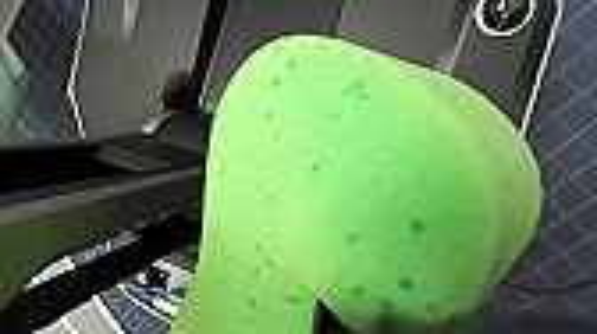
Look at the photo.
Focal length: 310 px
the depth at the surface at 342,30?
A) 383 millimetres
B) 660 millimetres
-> A
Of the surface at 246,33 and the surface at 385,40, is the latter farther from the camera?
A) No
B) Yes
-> A
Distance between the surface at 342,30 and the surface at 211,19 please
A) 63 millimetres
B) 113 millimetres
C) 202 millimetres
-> C
